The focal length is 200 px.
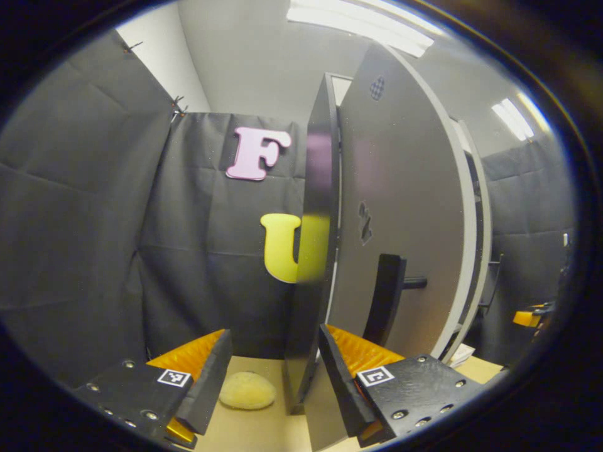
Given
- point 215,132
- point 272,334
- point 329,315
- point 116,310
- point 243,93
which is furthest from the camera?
point 243,93

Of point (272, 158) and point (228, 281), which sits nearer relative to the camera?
point (228, 281)

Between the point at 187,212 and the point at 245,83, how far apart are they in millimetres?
2137

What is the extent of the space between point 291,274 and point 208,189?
57.2 centimetres

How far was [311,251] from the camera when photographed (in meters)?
0.487

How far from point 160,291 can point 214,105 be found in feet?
9.015

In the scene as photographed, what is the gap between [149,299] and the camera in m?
0.618

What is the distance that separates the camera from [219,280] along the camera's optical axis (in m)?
0.766

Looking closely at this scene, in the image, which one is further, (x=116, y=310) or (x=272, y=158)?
(x=272, y=158)

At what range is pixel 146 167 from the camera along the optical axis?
26.48 inches

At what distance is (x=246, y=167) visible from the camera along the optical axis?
0.928m

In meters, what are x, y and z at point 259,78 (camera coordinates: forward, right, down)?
(1.689, -0.380, -1.957)

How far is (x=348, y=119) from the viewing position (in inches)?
14.95

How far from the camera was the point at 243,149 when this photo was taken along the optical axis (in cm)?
94.3

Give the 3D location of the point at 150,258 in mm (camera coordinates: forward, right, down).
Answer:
(660, -629, 156)

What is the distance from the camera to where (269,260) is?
83.9 cm

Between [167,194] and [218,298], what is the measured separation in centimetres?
58.1

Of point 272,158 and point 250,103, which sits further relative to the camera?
point 250,103

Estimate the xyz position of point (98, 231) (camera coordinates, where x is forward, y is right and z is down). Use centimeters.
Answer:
(41.1, -67.2, 1.6)

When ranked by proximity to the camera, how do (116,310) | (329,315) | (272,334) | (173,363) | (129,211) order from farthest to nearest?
(272,334) > (129,211) > (116,310) > (329,315) > (173,363)

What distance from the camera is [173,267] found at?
0.698 metres

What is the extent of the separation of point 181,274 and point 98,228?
411mm

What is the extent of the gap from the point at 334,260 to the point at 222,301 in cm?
61.5
